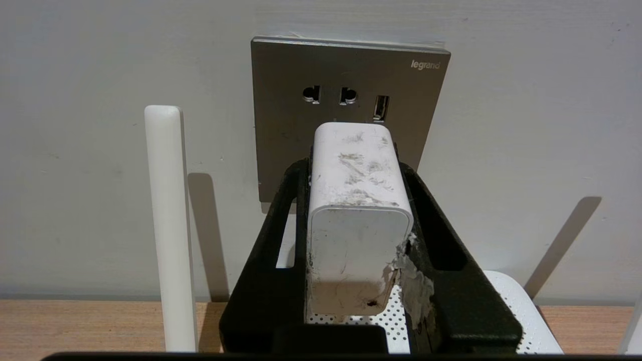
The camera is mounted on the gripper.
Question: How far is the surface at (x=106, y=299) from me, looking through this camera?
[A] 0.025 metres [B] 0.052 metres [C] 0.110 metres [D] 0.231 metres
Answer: [D]

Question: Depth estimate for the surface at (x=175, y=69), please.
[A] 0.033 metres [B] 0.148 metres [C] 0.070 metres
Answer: [B]

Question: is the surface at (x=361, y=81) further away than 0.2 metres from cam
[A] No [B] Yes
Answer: [A]

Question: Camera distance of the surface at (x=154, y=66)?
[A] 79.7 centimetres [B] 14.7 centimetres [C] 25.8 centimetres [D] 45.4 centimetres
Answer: [B]

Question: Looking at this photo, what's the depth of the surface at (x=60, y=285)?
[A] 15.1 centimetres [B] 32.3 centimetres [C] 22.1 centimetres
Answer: [C]

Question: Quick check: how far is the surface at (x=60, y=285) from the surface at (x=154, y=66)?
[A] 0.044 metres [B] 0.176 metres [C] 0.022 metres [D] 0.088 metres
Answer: [B]

